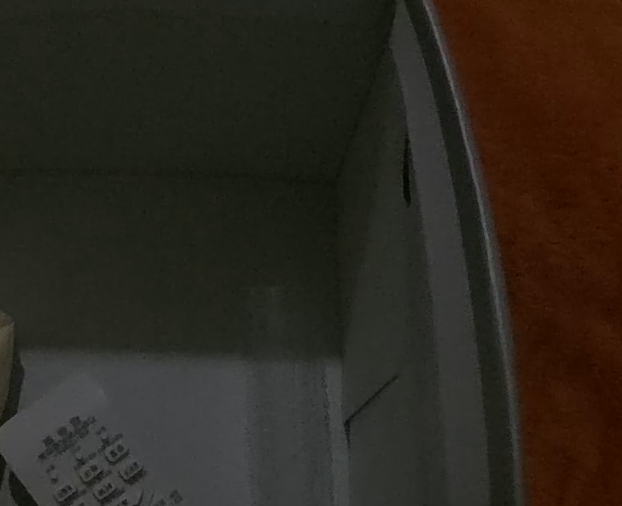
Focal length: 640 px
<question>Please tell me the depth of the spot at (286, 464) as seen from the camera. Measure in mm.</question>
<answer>Roughly 242mm.</answer>
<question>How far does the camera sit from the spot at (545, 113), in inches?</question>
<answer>The spot at (545, 113) sits about 14.5in away.</answer>
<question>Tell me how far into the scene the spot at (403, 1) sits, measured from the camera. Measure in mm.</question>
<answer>It's about 200mm away.</answer>
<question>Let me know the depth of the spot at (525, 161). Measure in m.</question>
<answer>The depth is 0.345m.</answer>
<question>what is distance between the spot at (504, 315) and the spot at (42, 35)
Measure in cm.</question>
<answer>About 17.9cm apart.</answer>
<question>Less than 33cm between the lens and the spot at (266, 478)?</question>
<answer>Yes</answer>
